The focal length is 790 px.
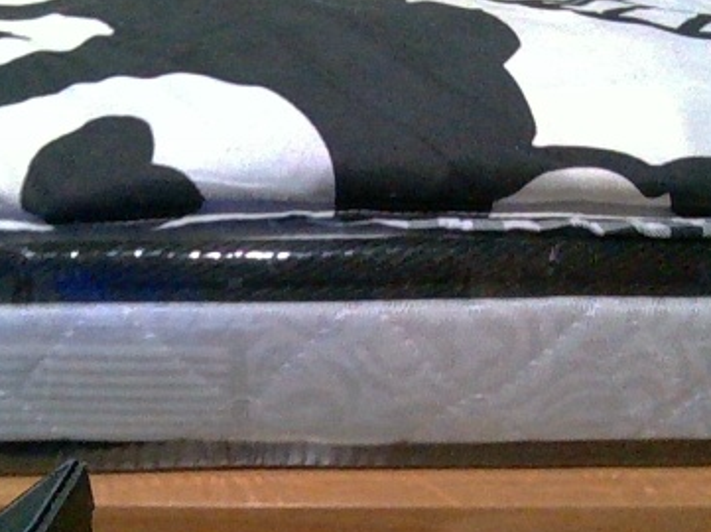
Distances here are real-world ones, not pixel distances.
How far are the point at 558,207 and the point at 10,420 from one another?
0.17m

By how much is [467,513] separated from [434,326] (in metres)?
0.06

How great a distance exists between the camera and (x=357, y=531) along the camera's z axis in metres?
0.23

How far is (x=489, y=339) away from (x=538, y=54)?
10.7cm

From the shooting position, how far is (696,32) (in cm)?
30.1

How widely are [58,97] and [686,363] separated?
0.21m

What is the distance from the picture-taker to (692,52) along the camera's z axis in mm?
280

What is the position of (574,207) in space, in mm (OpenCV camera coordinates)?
(63, -17, 230)

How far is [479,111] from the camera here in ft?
0.80

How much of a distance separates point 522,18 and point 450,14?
0.096 ft

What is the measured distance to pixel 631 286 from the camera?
8.93 inches

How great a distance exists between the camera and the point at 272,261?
217mm

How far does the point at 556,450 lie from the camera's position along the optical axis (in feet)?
0.80

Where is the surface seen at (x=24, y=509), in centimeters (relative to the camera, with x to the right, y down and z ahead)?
(-3.6, 2.7, 8.3)

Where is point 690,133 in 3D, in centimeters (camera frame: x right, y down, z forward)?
(10.1, -4.0, 24.1)

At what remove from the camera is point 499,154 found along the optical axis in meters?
0.23

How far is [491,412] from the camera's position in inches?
9.43

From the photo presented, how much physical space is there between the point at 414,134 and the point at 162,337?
0.09 metres
